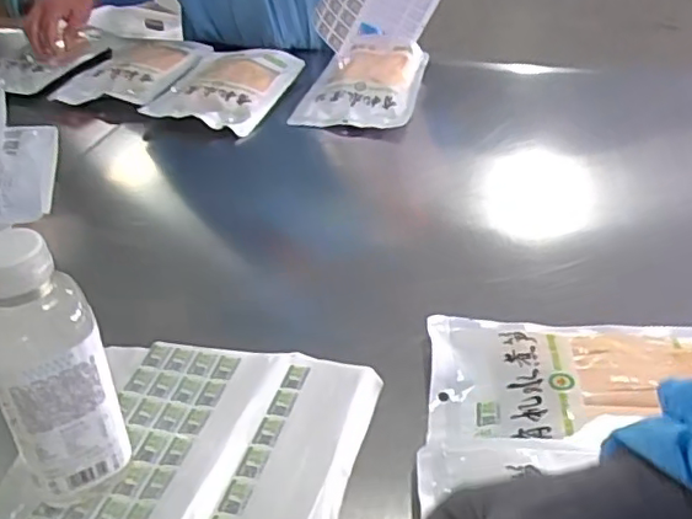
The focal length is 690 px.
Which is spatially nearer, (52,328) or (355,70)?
(52,328)

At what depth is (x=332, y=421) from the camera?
0.492 m

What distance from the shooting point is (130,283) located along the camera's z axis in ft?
4.772

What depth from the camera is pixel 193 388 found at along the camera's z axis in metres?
0.530

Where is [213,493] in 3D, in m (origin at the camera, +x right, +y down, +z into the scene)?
(-0.085, 0.151, 0.445)

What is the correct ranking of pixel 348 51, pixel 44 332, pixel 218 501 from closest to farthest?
pixel 44 332, pixel 218 501, pixel 348 51

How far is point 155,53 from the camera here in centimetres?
108.4

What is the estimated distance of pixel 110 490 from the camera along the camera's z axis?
17.99 inches

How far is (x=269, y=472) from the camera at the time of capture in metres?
0.459

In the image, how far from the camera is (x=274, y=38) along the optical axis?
116.5cm

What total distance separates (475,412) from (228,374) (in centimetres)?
19.1

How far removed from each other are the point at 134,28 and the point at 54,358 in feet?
7.394

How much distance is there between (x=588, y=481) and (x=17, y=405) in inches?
11.97

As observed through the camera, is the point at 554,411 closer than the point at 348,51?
Yes

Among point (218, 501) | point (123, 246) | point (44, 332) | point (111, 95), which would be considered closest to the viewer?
point (44, 332)

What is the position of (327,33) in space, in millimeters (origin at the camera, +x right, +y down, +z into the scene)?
(-26, -320, 979)

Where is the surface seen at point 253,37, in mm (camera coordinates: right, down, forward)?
(-155, -374, 1165)

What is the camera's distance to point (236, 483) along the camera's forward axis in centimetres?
45.1

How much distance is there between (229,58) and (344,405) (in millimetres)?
720

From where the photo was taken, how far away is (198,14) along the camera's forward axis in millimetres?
1166

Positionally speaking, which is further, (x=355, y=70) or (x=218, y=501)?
(x=355, y=70)

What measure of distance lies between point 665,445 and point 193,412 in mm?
337

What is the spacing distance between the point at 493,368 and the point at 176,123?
578mm
